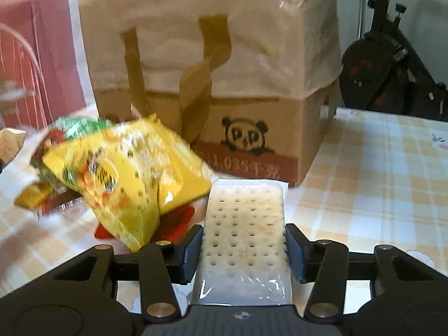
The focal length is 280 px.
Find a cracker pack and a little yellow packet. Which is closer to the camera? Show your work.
Cracker pack: pixel (245, 236), depth: about 12.9 cm
Little yellow packet: pixel (33, 195), depth: about 26.3 cm
Compare the depths: 12.9 < 26.3
Closer to the camera: cracker pack
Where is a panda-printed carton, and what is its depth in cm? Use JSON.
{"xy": [256, 143], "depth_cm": 25.1}
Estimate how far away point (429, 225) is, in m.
0.189
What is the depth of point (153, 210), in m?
0.186
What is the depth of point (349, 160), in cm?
29.5
